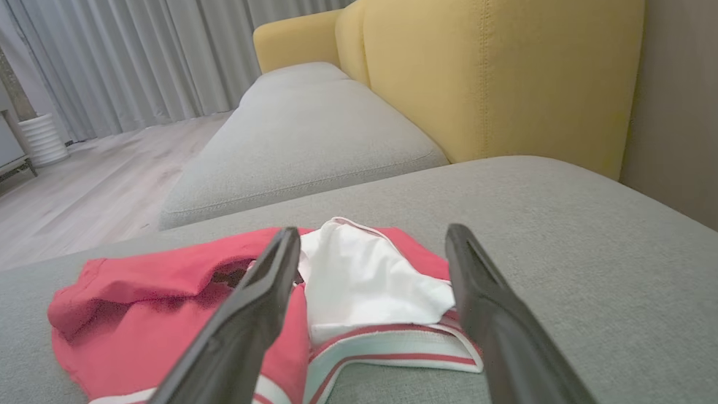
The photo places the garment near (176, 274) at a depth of 28.4 cm.
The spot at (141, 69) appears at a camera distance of 337.8 cm.
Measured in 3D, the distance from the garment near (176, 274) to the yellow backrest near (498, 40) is 54.7 cm.
